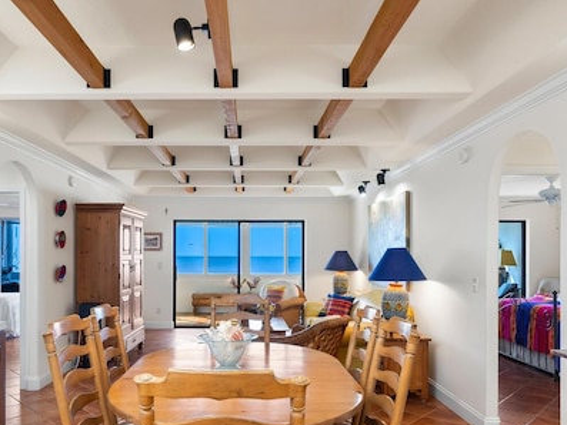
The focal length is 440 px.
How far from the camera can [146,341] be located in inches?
257

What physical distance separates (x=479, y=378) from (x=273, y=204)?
5274 mm

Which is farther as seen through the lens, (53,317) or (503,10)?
(53,317)

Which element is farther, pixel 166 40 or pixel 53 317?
pixel 53 317

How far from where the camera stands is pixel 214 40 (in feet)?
7.30

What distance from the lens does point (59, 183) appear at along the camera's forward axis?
468 centimetres

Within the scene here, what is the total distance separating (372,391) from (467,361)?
6.08ft

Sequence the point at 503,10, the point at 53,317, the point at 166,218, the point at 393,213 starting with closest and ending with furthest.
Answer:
1. the point at 503,10
2. the point at 53,317
3. the point at 393,213
4. the point at 166,218

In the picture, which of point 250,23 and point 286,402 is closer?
point 286,402

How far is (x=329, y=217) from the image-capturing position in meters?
8.26

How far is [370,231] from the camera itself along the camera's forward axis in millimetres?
6625

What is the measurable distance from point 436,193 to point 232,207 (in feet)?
14.7

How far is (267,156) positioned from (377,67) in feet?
8.21

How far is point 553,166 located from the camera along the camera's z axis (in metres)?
5.09

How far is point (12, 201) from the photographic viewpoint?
6.84 meters

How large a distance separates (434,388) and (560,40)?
315 cm

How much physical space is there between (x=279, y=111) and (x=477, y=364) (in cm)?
270

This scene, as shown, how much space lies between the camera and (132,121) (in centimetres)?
350

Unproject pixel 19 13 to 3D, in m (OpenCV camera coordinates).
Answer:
(-1.48, -1.10, 2.41)

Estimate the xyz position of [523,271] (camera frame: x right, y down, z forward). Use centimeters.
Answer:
(419, 109, 821)

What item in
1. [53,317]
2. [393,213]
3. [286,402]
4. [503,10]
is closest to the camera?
[286,402]

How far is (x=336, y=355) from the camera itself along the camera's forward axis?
386 centimetres

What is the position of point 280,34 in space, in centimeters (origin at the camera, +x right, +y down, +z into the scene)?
(-4, -107, 281)
